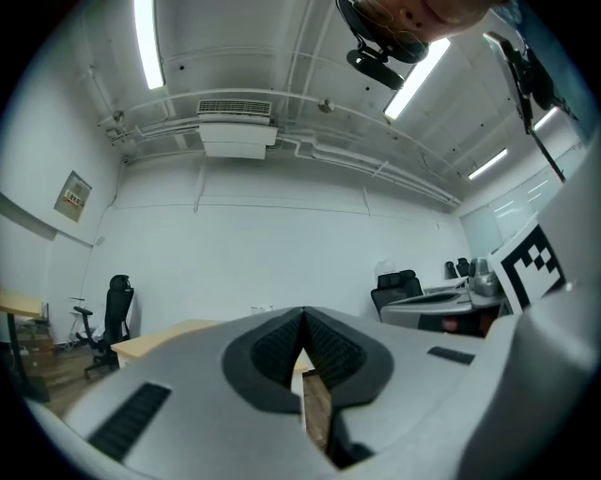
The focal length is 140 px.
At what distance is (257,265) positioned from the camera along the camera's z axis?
1487 mm

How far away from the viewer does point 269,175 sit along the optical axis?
189.3 cm

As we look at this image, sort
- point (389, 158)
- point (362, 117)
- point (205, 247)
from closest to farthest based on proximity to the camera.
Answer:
1. point (205, 247)
2. point (362, 117)
3. point (389, 158)

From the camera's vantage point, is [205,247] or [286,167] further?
[286,167]

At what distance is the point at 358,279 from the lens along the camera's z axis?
1.746 m

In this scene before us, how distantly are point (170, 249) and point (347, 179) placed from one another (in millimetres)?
2759

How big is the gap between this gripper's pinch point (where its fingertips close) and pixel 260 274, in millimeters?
1467

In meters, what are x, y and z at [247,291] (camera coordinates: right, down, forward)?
(-0.574, 0.537, 1.376)

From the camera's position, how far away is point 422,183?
2184 mm

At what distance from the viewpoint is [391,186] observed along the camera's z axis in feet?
8.648

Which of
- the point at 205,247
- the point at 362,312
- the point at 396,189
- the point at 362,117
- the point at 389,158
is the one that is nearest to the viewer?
the point at 205,247

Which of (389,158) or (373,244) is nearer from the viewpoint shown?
(373,244)

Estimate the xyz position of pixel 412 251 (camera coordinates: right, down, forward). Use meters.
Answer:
(2.011, 0.219, 2.208)

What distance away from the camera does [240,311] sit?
129.2cm

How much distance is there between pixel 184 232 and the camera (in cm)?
135.9

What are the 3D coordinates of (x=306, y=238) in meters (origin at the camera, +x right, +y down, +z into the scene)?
(0.050, -0.015, 1.734)

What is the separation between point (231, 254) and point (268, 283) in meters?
0.510

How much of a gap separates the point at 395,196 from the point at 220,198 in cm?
313.6

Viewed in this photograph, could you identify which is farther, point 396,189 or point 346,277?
point 396,189

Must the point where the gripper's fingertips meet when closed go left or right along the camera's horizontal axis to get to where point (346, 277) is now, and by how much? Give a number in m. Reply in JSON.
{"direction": "right", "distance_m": 0.540}

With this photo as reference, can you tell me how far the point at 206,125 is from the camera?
3.734 feet

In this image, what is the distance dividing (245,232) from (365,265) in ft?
5.284

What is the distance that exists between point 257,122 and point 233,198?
0.958 m

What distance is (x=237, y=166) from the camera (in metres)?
1.816

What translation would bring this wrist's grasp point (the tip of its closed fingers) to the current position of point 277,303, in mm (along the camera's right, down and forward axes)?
(-274, 622, 1305)

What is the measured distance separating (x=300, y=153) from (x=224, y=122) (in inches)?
39.67

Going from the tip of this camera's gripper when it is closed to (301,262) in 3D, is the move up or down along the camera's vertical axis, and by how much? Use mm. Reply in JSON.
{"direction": "down", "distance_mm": 216}
